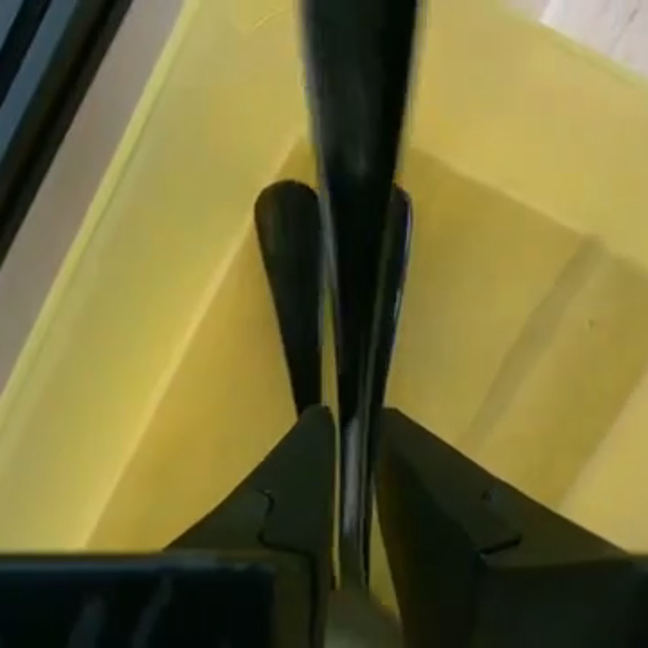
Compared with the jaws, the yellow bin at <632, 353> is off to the right.
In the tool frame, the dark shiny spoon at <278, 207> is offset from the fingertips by 1.6 centimetres to the left, 3.4 centimetres up and 5.1 centimetres forward.
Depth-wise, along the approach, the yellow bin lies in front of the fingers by 4.1 centimetres.
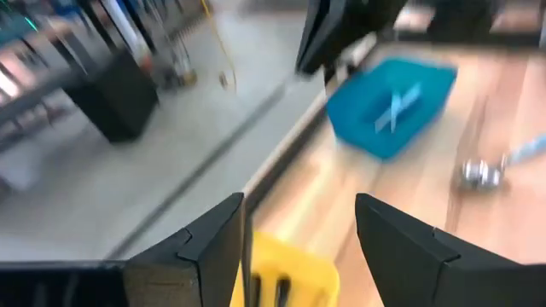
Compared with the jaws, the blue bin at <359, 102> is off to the right.
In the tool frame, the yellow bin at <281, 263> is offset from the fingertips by 0.3 centimetres to the left, 17.3 centimetres down and 16.5 centimetres forward.
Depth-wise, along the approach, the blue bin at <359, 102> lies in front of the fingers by 39.6 centimetres.
